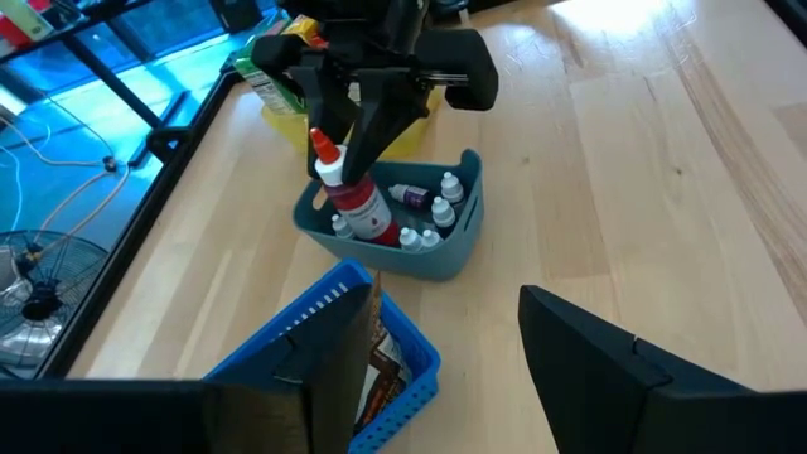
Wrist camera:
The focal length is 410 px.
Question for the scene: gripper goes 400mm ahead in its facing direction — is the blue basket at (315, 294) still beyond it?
No.
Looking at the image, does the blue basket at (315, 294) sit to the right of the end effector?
No.
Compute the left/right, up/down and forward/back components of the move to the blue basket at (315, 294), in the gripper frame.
78mm left, 91mm down and 170mm forward.
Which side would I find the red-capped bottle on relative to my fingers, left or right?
left
